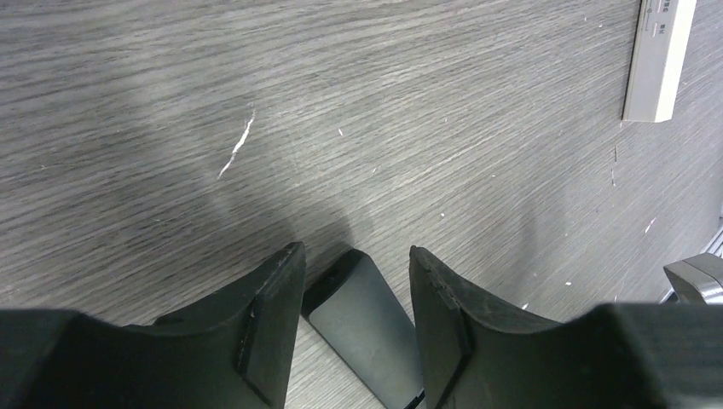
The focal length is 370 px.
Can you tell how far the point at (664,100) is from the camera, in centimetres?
27.8
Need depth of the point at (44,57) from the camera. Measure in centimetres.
9.6
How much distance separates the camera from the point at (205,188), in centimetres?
12.6
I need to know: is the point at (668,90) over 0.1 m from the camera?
Yep
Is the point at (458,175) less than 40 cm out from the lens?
Yep
